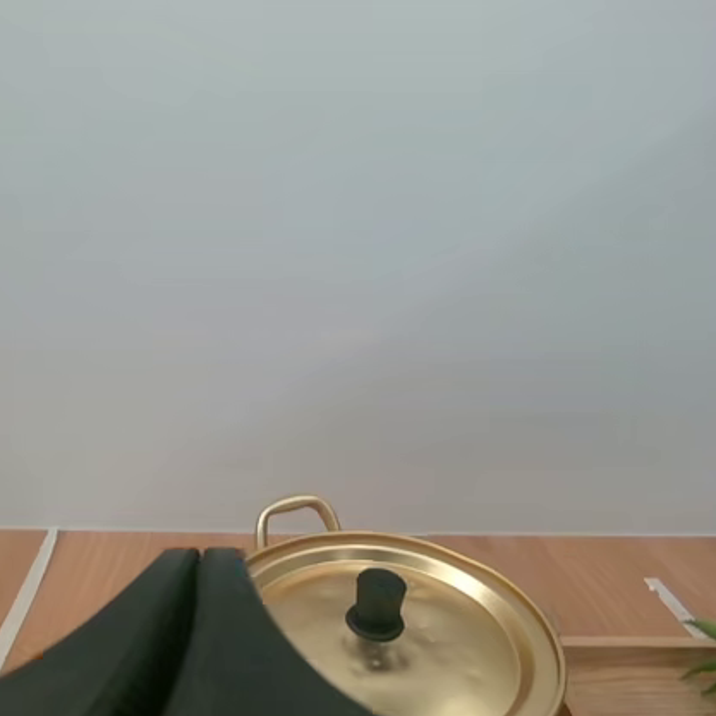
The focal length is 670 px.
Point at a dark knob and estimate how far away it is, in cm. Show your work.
Pixel: (375, 618)
Endpoints: (369, 640), (390, 572)
Size in pixels = √((390 − 369)² + (640 − 572)²) = 71 px
Actual size ≈ 3.2 cm
Depth = focal length × actual size ÷ size in pixels = 670 × 3.2 ÷ 71 = 30.2 cm
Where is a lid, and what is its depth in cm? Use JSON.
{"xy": [409, 625], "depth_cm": 31.9}
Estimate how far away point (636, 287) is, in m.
0.462
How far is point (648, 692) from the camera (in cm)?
36.9
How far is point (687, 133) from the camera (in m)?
0.424
